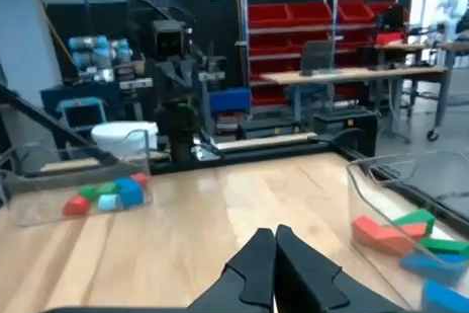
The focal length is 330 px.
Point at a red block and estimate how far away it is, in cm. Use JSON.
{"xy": [77, 206], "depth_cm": 57.1}
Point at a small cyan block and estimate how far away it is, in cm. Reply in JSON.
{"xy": [108, 200], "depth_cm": 58.4}
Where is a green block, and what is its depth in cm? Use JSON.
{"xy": [441, 246], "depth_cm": 38.7}
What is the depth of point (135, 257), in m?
0.45
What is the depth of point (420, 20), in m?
3.70
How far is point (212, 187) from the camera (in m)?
0.66
